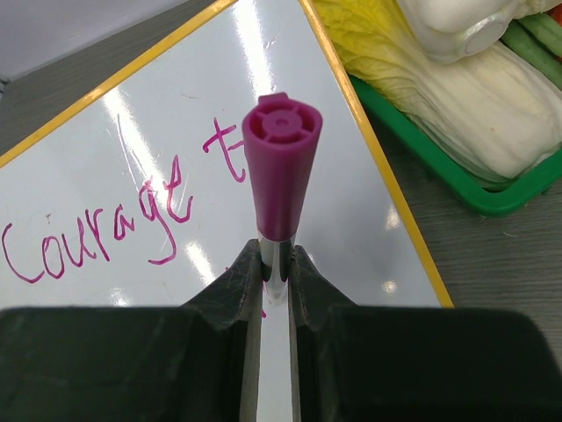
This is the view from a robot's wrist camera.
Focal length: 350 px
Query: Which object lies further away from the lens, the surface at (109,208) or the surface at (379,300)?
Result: the surface at (109,208)
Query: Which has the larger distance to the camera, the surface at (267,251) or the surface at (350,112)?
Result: the surface at (350,112)
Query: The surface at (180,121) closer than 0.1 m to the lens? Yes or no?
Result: no
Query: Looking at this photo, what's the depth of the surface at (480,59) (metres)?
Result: approx. 0.207 m
